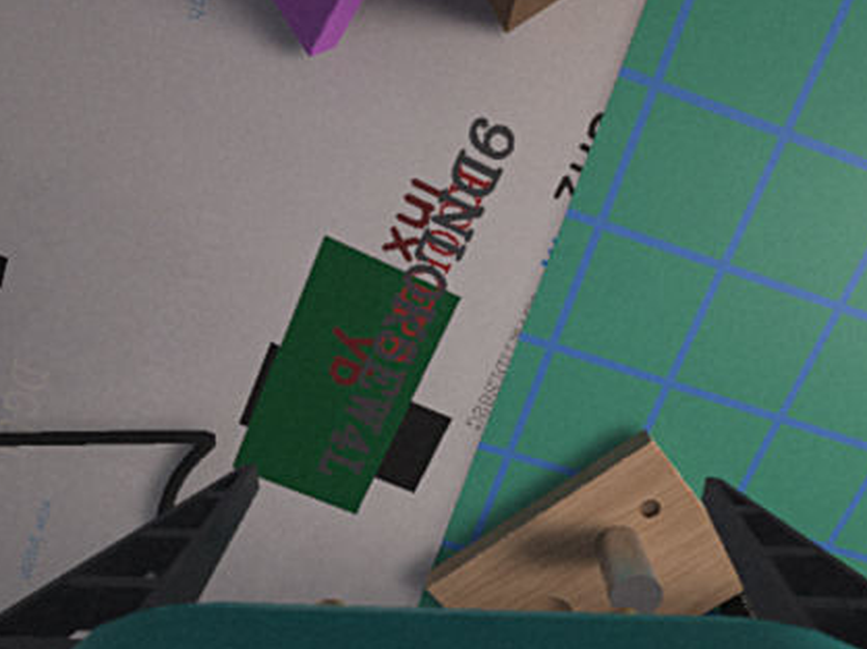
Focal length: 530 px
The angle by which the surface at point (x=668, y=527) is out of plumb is 90 degrees.
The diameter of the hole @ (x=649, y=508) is 1.0 cm.
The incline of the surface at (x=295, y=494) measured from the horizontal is 0 degrees.
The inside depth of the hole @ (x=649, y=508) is 0.4 cm.
